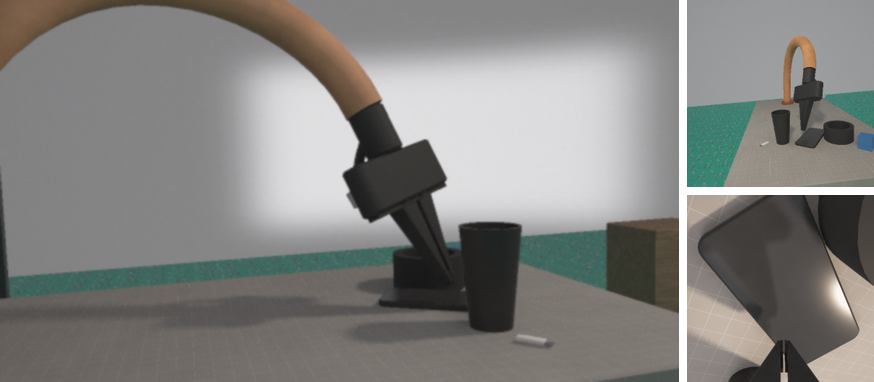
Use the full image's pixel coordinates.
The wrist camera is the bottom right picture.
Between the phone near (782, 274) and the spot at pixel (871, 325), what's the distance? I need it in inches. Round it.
~5 inches
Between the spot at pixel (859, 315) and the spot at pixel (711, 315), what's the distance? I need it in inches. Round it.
~5 inches
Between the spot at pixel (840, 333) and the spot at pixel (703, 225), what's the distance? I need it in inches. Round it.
~6 inches
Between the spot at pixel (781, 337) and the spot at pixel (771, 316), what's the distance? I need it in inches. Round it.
~1 inch
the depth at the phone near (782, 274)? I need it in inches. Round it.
~5 inches
